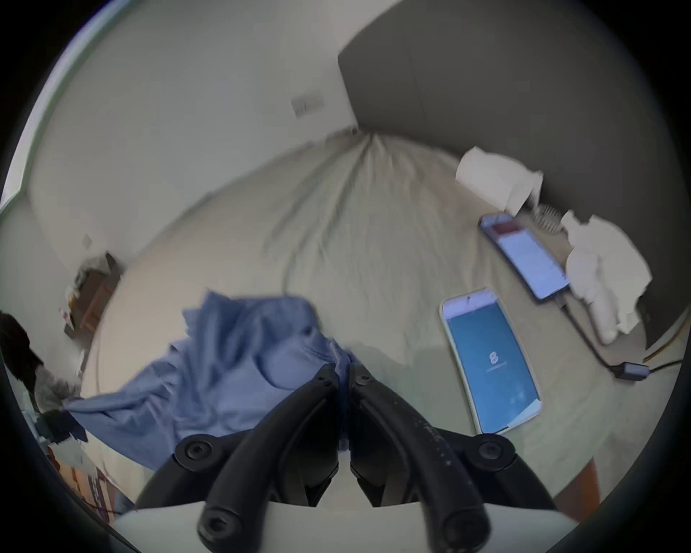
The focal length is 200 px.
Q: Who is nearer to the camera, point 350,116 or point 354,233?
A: point 354,233
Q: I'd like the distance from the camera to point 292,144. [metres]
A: 1.046 m
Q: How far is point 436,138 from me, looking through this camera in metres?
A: 0.460 m
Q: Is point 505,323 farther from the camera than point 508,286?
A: no
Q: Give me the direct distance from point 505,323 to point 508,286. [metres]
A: 0.054 m
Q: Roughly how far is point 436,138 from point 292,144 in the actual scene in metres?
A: 0.923 m
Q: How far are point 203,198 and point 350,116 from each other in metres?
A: 1.079 m
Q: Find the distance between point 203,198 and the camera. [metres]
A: 1.082 m
